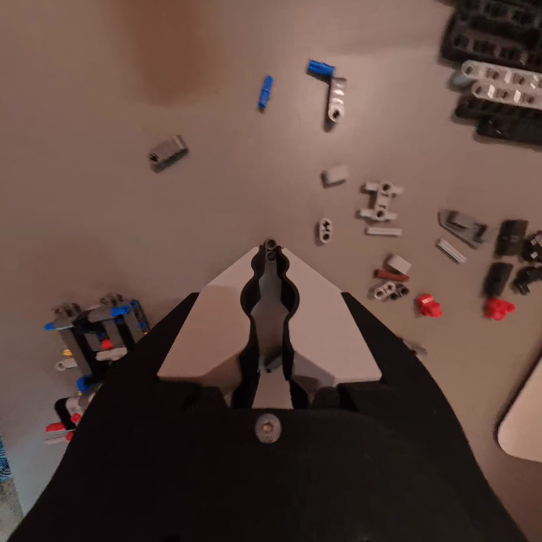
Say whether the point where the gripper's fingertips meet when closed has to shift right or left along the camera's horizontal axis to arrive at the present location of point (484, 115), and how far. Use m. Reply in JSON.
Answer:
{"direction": "right", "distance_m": 0.125}

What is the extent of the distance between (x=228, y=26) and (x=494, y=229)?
0.206 meters

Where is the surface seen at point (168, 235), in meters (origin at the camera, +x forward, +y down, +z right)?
(0.152, -0.024, -0.068)

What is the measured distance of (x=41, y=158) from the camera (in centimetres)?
13.8

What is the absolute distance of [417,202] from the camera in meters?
0.152

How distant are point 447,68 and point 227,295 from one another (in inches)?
7.12

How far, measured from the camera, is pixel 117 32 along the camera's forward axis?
0.408ft

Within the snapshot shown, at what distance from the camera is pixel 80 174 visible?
14.1 cm

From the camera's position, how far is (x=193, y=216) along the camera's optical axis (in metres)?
0.150

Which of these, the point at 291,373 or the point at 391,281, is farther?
the point at 391,281

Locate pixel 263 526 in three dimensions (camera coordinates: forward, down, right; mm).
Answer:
(38, 42, -1)

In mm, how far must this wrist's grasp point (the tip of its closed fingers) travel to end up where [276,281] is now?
24

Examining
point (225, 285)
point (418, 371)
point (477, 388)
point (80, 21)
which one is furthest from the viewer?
point (477, 388)

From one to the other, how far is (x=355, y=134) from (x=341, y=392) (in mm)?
145

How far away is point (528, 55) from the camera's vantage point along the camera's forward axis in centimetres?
12.6

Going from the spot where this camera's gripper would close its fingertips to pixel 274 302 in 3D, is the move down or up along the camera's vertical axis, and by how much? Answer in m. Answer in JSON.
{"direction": "down", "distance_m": 0.038}

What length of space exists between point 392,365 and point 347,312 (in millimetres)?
23

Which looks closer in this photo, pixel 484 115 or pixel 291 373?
pixel 291 373

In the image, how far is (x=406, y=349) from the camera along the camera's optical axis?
7.2 centimetres

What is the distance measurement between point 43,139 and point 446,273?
0.276 m

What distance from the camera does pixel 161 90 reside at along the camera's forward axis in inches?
5.19

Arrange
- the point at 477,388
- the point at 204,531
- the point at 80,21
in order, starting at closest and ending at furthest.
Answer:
the point at 204,531, the point at 80,21, the point at 477,388

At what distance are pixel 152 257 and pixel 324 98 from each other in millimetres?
148

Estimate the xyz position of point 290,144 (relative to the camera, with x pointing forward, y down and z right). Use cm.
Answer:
(14.1, -7.8, 1.2)

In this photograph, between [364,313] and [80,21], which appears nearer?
[364,313]

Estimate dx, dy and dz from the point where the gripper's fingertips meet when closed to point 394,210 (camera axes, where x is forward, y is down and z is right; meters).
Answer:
(0.000, -0.026, 0.082)

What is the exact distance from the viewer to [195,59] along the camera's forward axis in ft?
0.422
